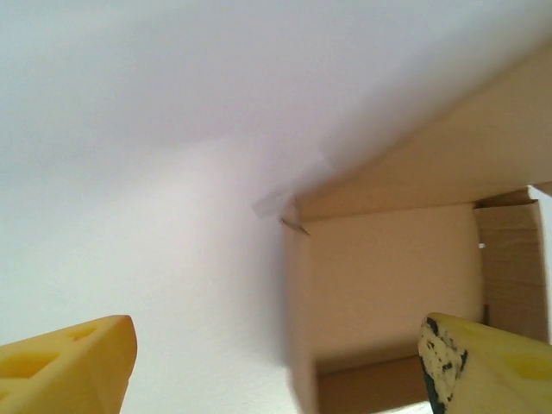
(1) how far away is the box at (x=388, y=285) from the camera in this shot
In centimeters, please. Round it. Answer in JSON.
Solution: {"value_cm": 22}
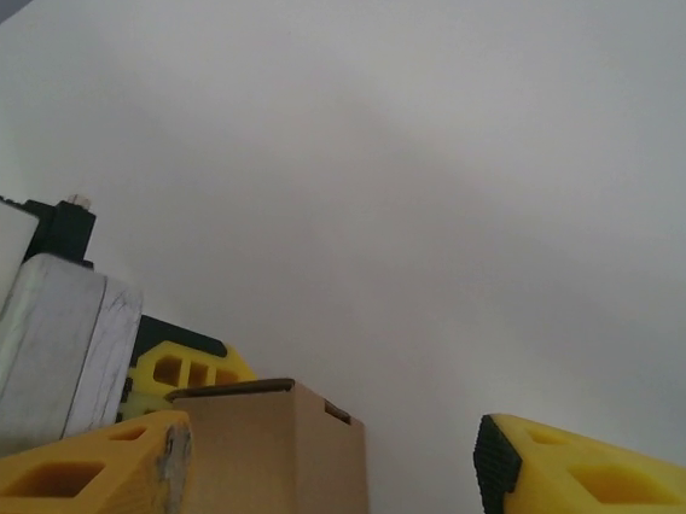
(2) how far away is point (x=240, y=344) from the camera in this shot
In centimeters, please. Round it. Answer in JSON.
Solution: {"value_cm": 26}
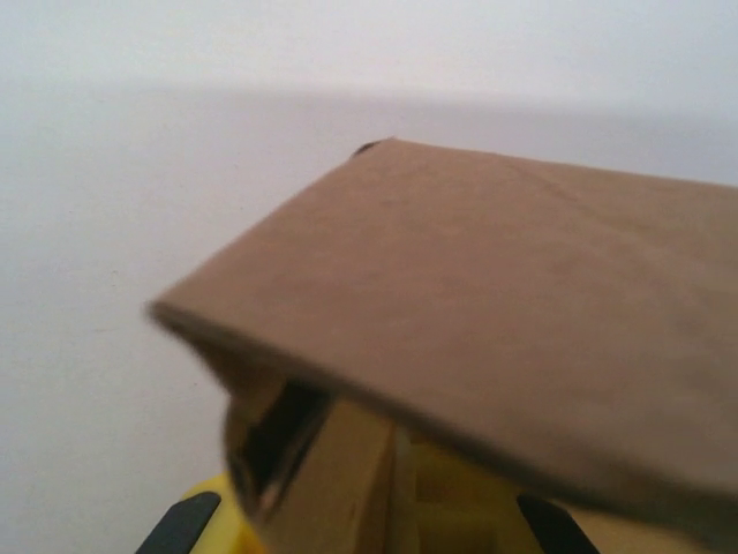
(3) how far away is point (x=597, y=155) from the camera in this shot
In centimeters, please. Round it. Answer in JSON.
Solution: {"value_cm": 17}
